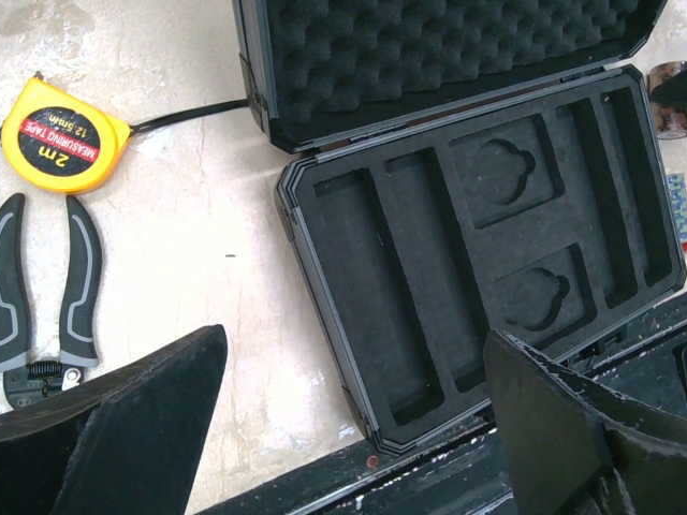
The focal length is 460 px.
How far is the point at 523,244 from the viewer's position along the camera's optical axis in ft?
1.13

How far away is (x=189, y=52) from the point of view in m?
0.32

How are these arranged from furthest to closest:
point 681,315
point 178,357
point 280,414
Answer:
point 681,315
point 280,414
point 178,357

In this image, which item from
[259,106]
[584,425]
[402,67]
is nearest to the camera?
[584,425]

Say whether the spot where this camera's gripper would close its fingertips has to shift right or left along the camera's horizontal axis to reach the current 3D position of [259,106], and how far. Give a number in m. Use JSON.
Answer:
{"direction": "left", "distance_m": 0.052}

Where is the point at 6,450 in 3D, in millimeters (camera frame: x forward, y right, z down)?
(63, -44, 25)

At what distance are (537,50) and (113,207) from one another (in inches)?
12.68

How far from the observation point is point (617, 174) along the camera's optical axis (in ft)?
1.25

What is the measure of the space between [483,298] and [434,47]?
179 millimetres

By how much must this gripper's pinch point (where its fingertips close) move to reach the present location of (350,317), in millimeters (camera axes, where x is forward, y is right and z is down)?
(156, 1, 14)

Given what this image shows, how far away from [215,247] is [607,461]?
0.958 ft

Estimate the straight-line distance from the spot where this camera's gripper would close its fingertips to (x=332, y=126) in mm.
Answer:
185

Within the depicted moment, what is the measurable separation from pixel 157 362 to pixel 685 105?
0.50 meters

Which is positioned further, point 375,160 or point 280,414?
point 280,414

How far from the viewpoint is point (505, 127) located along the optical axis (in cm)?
35.1

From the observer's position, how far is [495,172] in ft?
1.18

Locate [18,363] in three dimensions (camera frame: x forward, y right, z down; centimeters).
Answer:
(28.4, -19.0, 6.2)

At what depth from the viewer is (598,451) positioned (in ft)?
0.23

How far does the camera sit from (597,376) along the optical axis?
1.455ft

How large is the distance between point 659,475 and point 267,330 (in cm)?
30.2

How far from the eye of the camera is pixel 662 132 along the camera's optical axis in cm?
44.8

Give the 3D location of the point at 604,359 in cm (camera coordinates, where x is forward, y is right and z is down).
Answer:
(44.9, 26.6, 10.4)

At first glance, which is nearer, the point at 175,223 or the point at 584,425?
the point at 584,425

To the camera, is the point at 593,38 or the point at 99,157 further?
the point at 593,38

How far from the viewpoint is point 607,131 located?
0.37 metres

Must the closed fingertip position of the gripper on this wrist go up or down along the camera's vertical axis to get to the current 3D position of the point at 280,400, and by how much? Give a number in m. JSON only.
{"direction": "down", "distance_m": 0.081}

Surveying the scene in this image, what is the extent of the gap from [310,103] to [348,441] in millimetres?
252
